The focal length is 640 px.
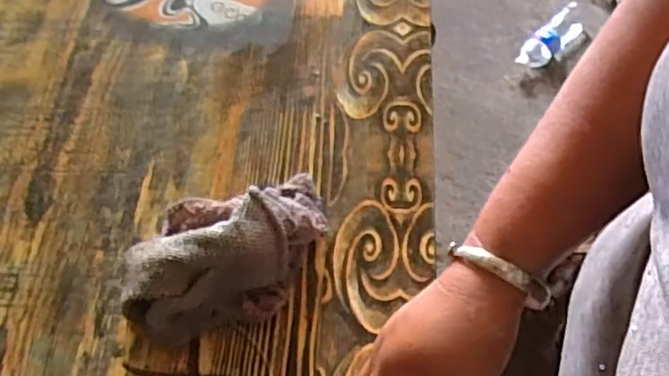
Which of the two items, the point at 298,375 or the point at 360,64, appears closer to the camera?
the point at 298,375

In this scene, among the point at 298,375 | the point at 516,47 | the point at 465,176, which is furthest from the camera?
the point at 516,47

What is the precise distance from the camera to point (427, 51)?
538mm

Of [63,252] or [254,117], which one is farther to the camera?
[254,117]

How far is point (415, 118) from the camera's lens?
501 millimetres

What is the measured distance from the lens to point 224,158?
49.2 centimetres

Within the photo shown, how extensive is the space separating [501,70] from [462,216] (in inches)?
15.49

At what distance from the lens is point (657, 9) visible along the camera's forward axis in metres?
0.30

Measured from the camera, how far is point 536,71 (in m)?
1.47

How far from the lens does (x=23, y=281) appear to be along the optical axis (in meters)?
0.45

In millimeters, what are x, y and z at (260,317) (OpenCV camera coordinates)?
(-48, 83, 412)

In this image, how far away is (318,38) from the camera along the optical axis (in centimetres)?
55.0

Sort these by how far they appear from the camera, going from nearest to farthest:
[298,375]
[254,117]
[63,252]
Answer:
[298,375] < [63,252] < [254,117]

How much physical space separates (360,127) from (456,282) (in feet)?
0.67

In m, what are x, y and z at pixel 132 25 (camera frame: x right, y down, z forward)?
(-0.178, -0.143, 0.568)

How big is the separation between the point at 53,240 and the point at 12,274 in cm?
3.5

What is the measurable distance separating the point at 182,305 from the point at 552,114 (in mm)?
240

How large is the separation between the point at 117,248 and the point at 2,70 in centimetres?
21.6

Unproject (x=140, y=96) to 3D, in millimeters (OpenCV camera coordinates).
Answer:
(-159, -74, 526)

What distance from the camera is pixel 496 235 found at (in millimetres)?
322

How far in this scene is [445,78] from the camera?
147.0 centimetres

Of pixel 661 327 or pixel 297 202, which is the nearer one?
pixel 661 327
